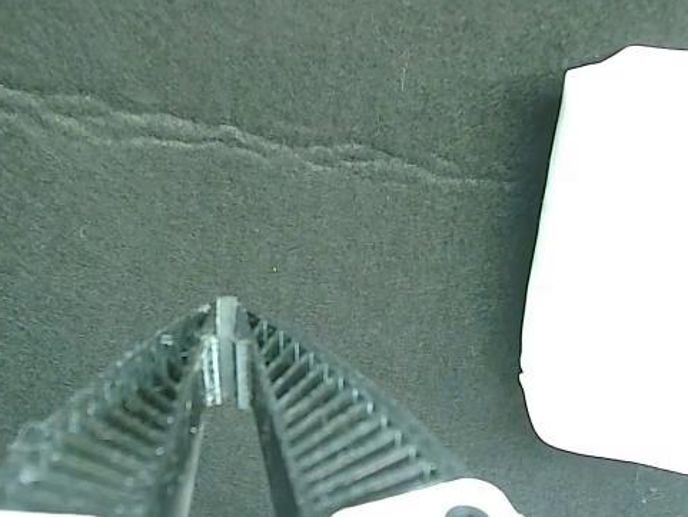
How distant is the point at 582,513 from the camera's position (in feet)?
0.974

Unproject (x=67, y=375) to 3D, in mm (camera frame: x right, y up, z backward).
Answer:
(-101, -43, -234)

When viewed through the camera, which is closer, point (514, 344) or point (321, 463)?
point (321, 463)

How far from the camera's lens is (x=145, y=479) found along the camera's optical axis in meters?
0.085

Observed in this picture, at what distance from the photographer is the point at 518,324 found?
0.250 metres

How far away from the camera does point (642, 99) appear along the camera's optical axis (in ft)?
0.680

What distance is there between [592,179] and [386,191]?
0.067m

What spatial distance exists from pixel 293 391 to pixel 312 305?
12.9 cm

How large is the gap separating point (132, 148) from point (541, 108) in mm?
133

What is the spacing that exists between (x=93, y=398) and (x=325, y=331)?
0.479 feet

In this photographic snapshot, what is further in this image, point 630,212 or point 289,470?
point 630,212

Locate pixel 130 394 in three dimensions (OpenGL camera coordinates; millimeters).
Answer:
(-33, -21, -100)

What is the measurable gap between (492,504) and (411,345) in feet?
0.543

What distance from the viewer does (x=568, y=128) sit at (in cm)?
21.4

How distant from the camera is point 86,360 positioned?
0.232 meters

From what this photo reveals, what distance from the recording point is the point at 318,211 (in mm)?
219

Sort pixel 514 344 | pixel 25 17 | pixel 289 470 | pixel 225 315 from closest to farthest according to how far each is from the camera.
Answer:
pixel 289 470, pixel 225 315, pixel 25 17, pixel 514 344

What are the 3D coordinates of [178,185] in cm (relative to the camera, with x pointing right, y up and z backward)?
(-5.4, 2.4, -20.9)

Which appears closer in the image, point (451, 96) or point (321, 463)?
point (321, 463)

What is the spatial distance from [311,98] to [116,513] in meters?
0.149

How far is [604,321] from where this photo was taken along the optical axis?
0.241 meters

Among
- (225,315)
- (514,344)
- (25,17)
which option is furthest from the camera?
(514,344)

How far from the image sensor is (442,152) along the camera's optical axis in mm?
217
